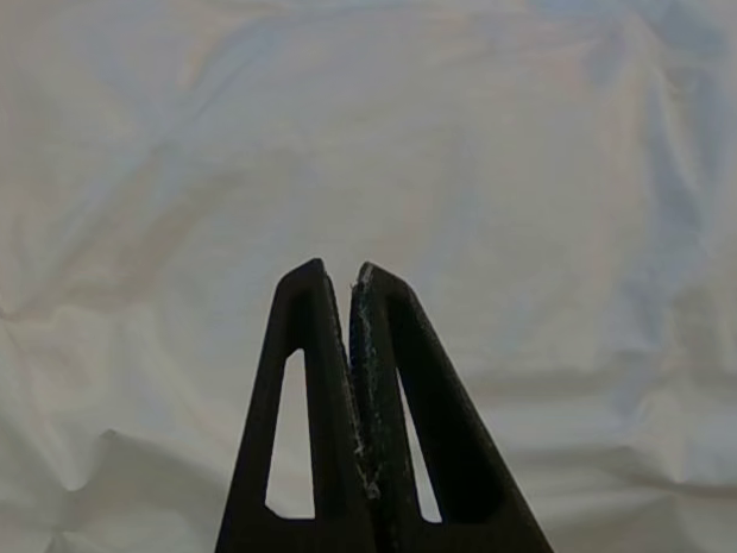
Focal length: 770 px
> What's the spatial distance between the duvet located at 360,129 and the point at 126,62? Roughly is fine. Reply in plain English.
The duvet located at 360,129 and the point at 126,62 are 171mm apart.
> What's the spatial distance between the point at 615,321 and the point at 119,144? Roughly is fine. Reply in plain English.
The point at 615,321 and the point at 119,144 are 292mm apart.
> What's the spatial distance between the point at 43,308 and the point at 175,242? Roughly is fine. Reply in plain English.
The point at 43,308 and the point at 175,242 are 79mm apart.
